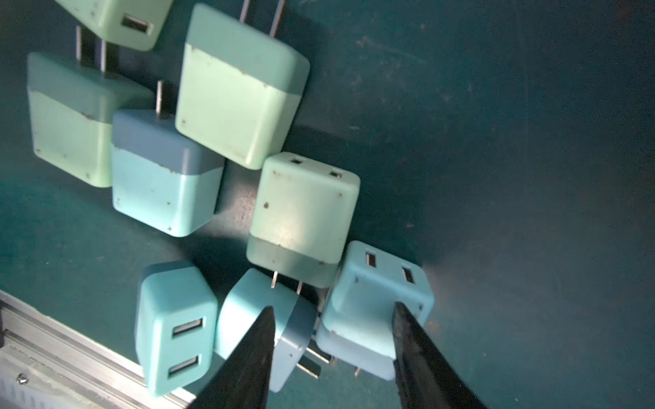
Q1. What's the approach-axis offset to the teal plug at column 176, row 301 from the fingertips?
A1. 0.8 centimeters

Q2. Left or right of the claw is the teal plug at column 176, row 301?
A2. left

